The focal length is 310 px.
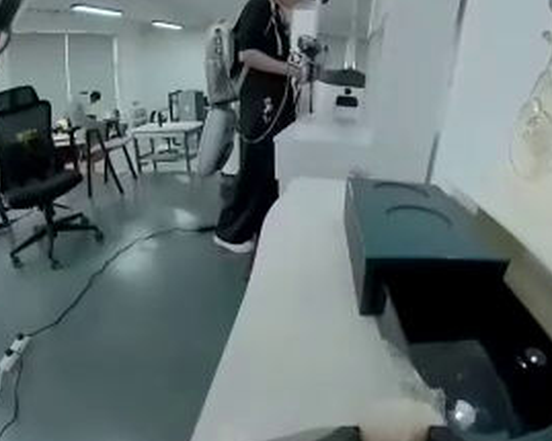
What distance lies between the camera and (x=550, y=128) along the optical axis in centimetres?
36.0

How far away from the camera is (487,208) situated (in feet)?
1.187

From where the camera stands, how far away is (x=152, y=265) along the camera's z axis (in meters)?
2.102

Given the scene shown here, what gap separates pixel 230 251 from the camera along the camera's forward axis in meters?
2.180

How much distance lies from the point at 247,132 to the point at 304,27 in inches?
77.71

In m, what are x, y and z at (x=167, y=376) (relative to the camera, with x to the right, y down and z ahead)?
(-0.497, 0.629, 1.273)

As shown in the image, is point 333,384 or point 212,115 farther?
point 212,115

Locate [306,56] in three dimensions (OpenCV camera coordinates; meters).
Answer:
(0.121, -0.894, 1.682)

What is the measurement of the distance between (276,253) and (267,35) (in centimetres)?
162.2

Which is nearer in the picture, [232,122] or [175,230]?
[232,122]

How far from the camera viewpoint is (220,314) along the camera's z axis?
160.1cm

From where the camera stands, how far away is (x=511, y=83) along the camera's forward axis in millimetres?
518

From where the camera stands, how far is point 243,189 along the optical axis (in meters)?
1.992

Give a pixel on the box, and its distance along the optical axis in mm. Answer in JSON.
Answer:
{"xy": [485, 347], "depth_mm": 250}

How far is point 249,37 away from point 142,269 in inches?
58.18

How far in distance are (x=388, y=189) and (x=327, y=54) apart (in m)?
1.653

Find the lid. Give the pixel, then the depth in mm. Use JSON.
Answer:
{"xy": [411, 234], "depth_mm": 319}

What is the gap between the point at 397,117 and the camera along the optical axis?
1157 millimetres

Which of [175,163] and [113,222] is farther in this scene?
[175,163]
